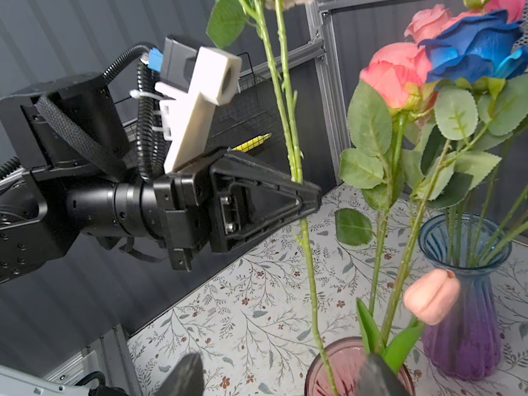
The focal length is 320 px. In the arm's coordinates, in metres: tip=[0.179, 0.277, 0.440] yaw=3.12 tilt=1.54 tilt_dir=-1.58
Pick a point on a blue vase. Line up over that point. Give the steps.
Blue vase: at (462, 343)
Going straight down, the gripper lands: below the picture
Offset right in the picture ≈ 0.170 m
Offset up in the picture ≈ 0.224 m
Picture right, in the arm's axes = (cos(yaw), sin(yaw)) = (cos(3.12), sin(3.12)) = (-1.000, 0.022)
Picture up, in the arm's axes = (-sin(yaw), cos(yaw)) = (-0.022, -1.000)
Move = offset right · picture right + offset up · picture up = 0.170 · (-1.000, 0.022) + 0.224 · (-0.022, -1.000) = (-0.175, -0.220) m
New position = tip + move = (0.179, 0.277) + (-0.175, -0.220) = (0.004, 0.057) m
Distance to move = √((-0.175)² + (-0.220)²) = 0.281 m
Lined up before moving (within 0.02 m)? 0.281 ≥ 0.02, so no
